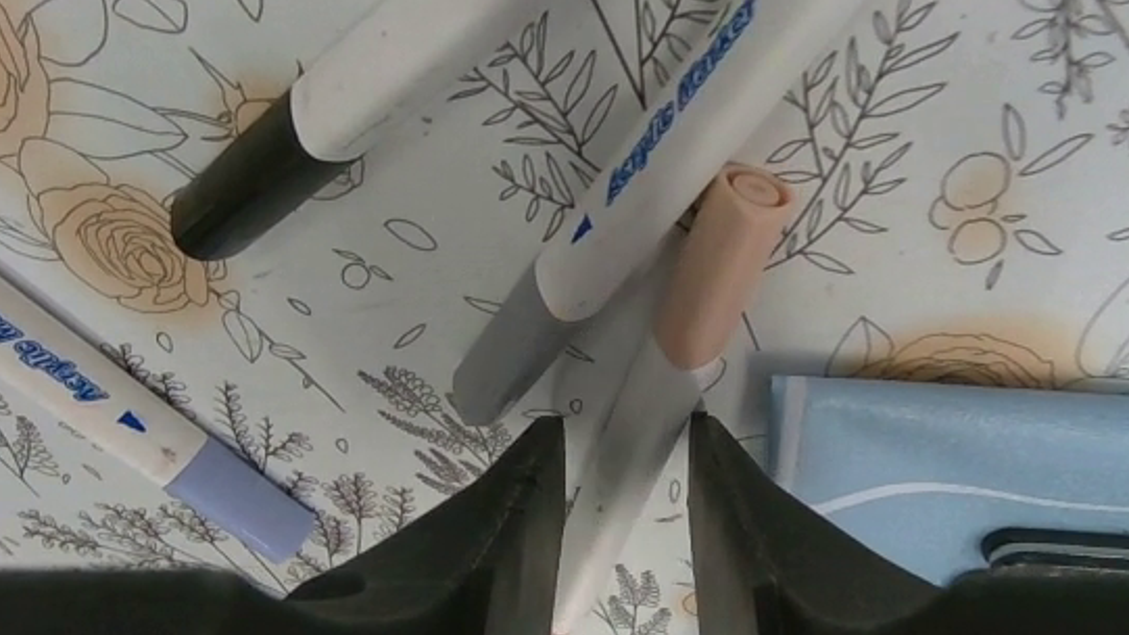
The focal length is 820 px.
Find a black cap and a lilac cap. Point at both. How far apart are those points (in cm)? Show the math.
Black cap: at (224, 193), depth ≈ 11.2 cm
Lilac cap: at (247, 502), depth ≈ 16.7 cm
Difference in the image plane ≈ 5.9 cm
Depth difference = 16.7 - 11.2 = 5.5 cm
Distance = √(difference in the image plane² + depth difference²) = √(5.9² + 5.5²) = 8.1 cm
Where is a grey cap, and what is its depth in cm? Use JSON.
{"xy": [514, 366], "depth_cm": 13.8}
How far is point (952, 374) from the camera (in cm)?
14.0
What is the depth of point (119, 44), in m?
0.111
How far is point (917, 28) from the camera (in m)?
0.102
